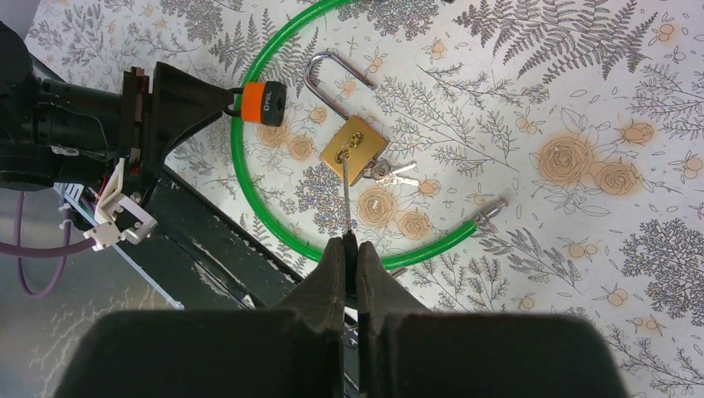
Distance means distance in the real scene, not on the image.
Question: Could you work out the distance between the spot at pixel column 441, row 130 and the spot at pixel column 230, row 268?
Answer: About 27.9 centimetres.

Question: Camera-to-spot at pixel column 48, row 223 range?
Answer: About 52.2 centimetres.

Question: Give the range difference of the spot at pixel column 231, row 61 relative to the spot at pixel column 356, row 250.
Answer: About 29.2 centimetres.

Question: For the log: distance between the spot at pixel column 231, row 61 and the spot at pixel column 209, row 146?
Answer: About 10.3 centimetres.

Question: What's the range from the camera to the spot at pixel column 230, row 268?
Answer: About 41.5 centimetres.

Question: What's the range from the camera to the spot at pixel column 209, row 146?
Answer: About 42.8 centimetres.

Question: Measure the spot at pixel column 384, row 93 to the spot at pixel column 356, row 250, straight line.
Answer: About 26.4 centimetres.

